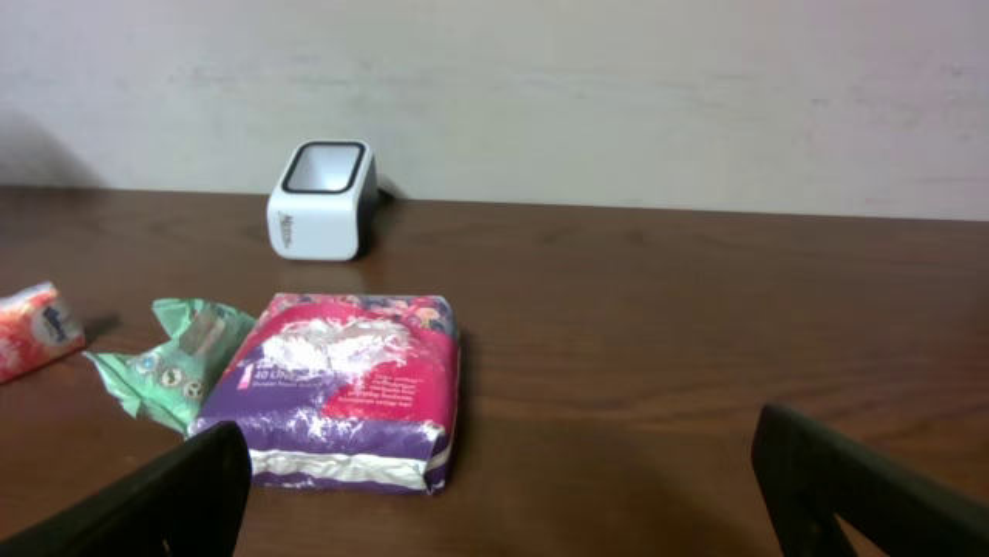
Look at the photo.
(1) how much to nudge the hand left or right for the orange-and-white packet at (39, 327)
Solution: Roughly 31.7 centimeters left.
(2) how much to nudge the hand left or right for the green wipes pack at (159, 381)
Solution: Roughly 19.3 centimeters left.
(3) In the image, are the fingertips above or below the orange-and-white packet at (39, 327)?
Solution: In the image, the fingertips are below the orange-and-white packet at (39, 327).
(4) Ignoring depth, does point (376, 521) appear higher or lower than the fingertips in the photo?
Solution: In the photo, point (376, 521) appears lower than the fingertips.
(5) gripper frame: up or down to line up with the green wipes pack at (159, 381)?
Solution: In the tool frame, pointing straight at the green wipes pack at (159, 381) requires the gripper to move down.
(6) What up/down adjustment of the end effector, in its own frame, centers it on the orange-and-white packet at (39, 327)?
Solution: The up/down move of the end effector in its own frame that lines it up with the orange-and-white packet at (39, 327) is 10.5 centimeters down.
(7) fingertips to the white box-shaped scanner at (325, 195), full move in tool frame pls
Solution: You'd move 15.7 centimeters left, 5.5 centimeters down and 38.6 centimeters forward.
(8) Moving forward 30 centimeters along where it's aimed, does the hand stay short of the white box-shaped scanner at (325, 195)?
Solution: yes
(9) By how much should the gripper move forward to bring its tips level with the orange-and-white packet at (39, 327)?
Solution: Estimated 22.7 centimeters.
